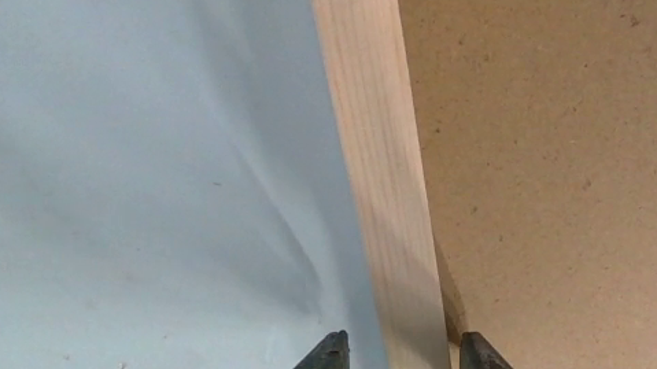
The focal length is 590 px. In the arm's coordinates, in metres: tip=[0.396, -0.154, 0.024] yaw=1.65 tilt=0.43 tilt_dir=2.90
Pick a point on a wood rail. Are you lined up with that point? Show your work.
Wood rail: at (379, 148)
Going straight down, the gripper lands at: (398, 331)
Offset right in the picture: about -0.004 m
Offset up in the picture: about 0.048 m
Picture right, in the arm's axes = (cos(yaw), sin(yaw)) = (cos(1.65), sin(1.65)) = (-0.079, 0.997)
Picture up, in the arm's axes = (-sin(yaw), cos(yaw)) = (-0.997, -0.079)
Move = offset right * picture right + offset up * picture up = -0.004 * (-0.079, 0.997) + 0.048 * (-0.997, -0.079) = (-0.048, -0.008) m
Goal = tip + move = (0.396, -0.154) + (-0.048, -0.008) = (0.348, -0.162) m
Distance to move = sqrt((-0.048)^2 + (-0.008)^2) = 0.049 m
Lined up (within 0.02 m)? 0.049 >= 0.02, so no
